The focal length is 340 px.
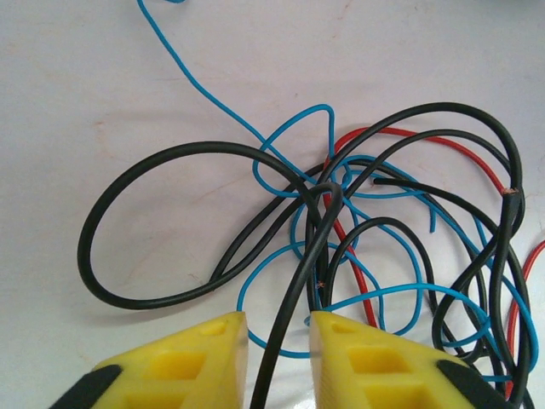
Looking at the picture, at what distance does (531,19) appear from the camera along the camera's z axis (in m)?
0.232

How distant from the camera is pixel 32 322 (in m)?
0.102

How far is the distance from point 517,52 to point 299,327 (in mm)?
230

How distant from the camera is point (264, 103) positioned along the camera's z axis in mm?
144

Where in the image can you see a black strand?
(278,330)

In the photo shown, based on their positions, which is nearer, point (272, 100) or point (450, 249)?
point (272, 100)

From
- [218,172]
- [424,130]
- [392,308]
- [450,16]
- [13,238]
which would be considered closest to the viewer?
[13,238]

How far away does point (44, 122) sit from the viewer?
0.112 metres

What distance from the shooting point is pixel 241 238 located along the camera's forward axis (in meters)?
0.128

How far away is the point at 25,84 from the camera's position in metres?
0.111

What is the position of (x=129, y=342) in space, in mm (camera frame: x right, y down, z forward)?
(-48, 46, 111)

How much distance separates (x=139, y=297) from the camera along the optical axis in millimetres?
114

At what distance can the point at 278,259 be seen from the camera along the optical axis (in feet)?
0.443

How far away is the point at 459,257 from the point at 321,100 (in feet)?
0.351

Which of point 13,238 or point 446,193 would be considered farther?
point 446,193

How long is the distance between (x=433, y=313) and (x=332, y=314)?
0.312ft

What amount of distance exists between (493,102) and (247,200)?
0.172 m

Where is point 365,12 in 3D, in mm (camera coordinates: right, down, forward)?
(49, -101, 175)
